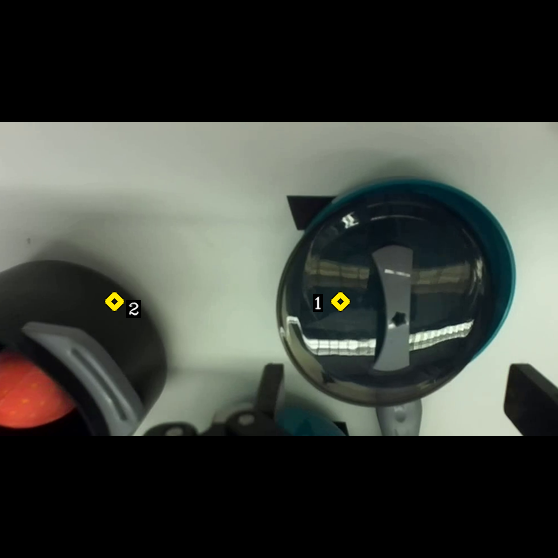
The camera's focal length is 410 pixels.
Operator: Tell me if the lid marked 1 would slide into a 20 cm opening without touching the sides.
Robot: Yes.
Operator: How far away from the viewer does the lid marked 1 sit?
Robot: 21.1 cm.
